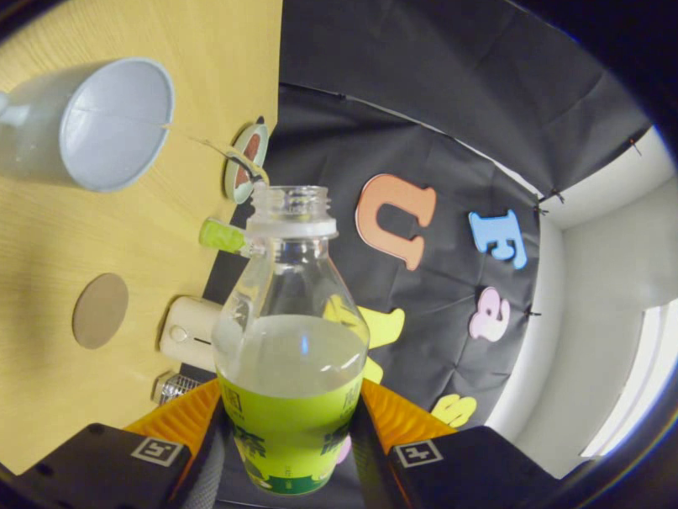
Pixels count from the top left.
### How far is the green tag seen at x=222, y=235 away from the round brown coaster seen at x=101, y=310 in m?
0.291

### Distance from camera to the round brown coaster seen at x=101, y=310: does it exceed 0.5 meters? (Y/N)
N.

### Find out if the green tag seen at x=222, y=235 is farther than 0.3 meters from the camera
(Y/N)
Y.

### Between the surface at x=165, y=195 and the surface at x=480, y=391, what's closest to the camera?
surface at x=165, y=195

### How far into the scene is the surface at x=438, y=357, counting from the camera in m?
0.872

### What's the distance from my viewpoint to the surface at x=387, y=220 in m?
0.849

